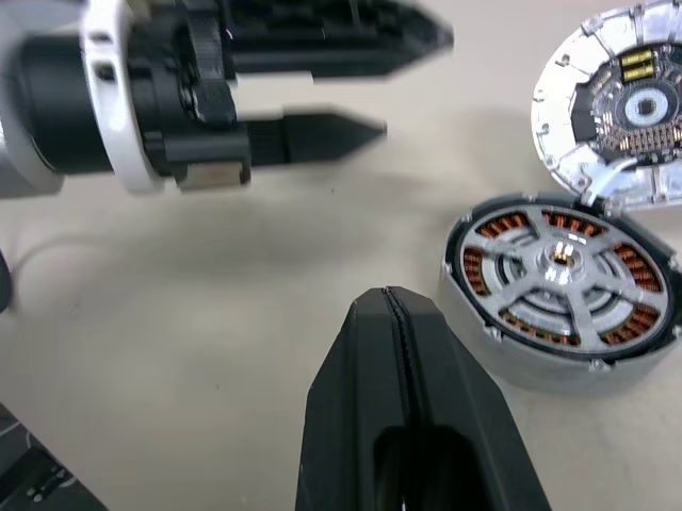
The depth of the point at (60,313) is 21 centimetres.
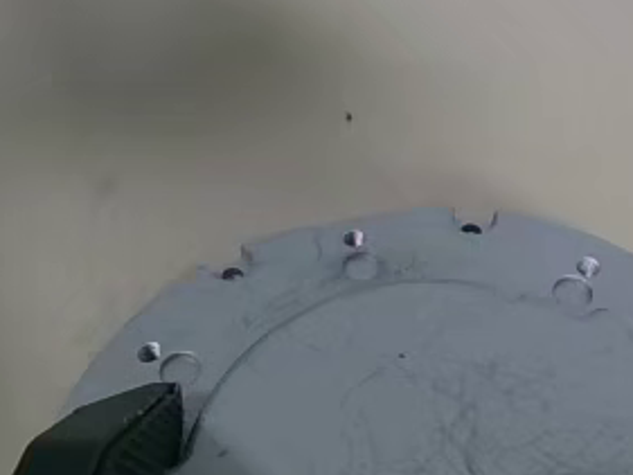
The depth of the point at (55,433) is 8 centimetres.
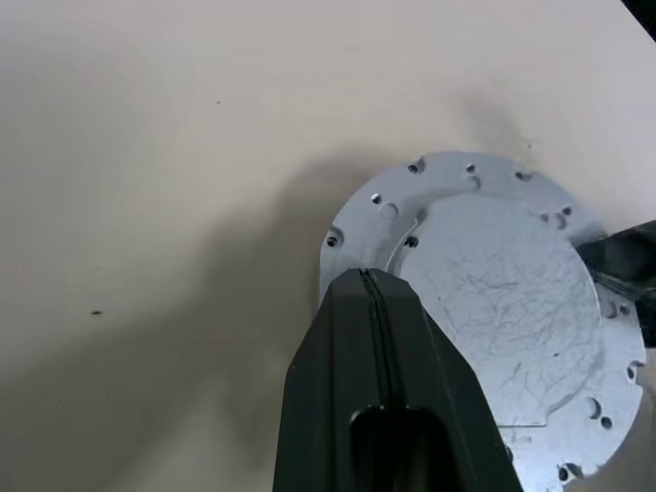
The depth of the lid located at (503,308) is 11 centimetres.
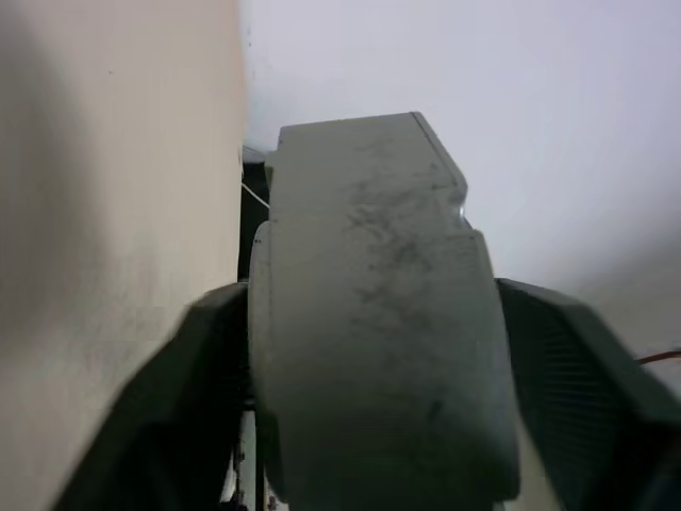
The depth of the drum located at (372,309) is 7 centimetres.
